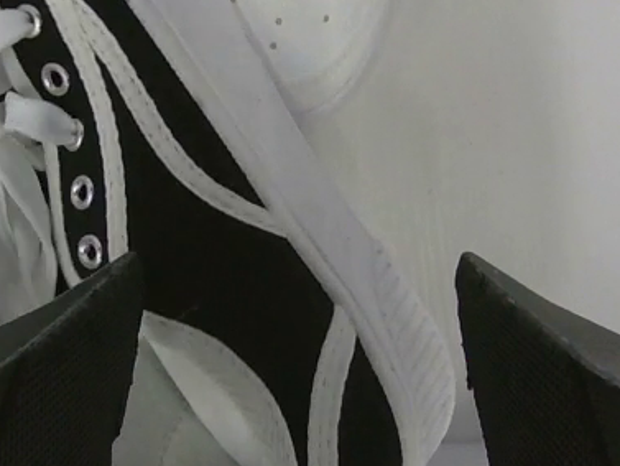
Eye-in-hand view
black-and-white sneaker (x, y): x=194, y=229
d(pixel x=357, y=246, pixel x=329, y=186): 0.018 m
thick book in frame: false
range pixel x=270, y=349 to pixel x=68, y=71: 0.081 m
